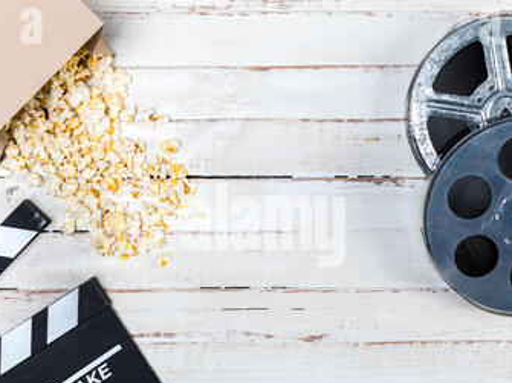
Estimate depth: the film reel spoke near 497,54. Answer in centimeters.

84.7 cm

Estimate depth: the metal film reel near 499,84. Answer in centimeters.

84.4 cm

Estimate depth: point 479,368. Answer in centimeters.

90.8 cm

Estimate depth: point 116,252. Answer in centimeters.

89.7 cm

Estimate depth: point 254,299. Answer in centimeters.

90.4 cm

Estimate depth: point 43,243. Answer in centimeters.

89.6 cm

